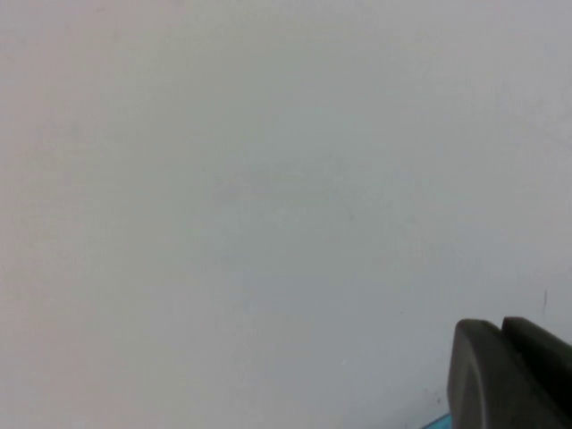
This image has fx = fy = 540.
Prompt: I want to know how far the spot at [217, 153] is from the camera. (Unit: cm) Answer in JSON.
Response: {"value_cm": 41.2}

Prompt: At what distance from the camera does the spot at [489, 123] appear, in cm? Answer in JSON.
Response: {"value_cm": 47.1}

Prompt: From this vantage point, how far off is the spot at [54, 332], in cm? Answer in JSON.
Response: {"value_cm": 42.6}

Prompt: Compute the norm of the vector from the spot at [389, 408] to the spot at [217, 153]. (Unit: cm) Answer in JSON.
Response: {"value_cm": 31.3}

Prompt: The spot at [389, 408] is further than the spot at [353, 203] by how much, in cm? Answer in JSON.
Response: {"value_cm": 8.4}

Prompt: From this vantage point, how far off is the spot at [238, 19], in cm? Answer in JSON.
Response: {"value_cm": 38.3}

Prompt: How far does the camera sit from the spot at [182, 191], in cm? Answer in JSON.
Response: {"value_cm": 41.7}

